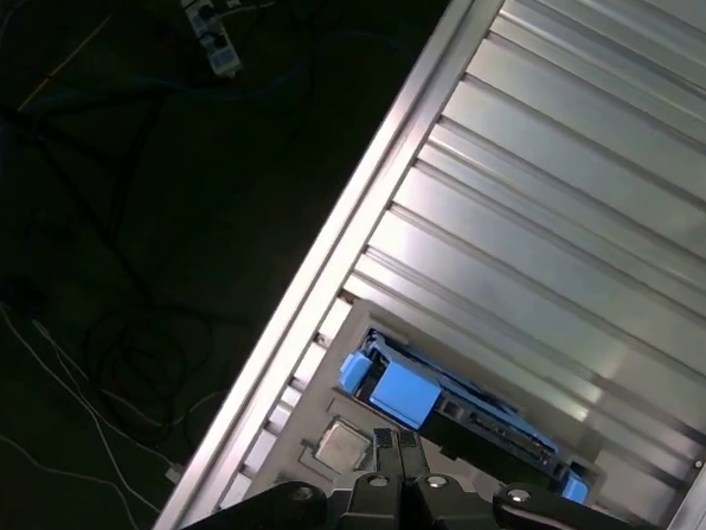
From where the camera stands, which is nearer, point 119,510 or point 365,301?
point 365,301

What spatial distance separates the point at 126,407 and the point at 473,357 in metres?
1.162

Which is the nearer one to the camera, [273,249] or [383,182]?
[383,182]

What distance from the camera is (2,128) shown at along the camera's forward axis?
1.276 m

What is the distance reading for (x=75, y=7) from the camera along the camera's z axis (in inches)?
49.73

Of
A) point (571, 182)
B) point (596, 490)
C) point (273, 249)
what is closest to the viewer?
point (596, 490)

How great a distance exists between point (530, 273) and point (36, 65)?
1.439 meters

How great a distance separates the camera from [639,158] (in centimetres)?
36.3

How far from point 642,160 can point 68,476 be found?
4.845ft

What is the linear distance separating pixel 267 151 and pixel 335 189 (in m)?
0.208

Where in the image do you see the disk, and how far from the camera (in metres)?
[459,416], 0.211 metres

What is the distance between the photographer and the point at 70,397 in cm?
125.5

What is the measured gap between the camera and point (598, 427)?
1.165 ft

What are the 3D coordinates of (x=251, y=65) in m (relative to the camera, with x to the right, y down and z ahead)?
(-0.268, -0.527, 1.246)

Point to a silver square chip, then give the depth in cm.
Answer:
(341,445), 34.7 cm

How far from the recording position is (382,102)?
1230 mm

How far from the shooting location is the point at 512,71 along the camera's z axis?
0.372 metres

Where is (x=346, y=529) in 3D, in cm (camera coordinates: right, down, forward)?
(-0.1, 5.0, 8.7)

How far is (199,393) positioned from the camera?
48.37 inches
